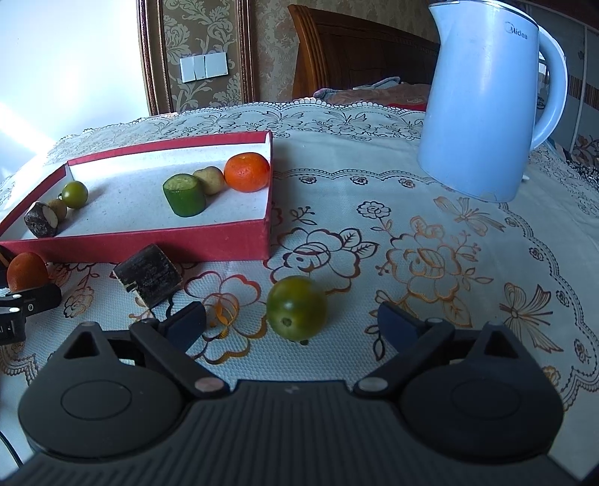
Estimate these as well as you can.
**Sorting items by how far they are from the camera, closest first, does the green tomato at (296, 307) come after the green cylinder at (184, 194)?**
No.

**For a narrow frame that holds only half the photo, left or right, which half should go in so the green cylinder at (184, 194) is excluded?**
Right.

**Turn this picture upside down. Is the green cylinder at (184, 194) then on the right or left of the green tomato at (296, 307)?**
Right.

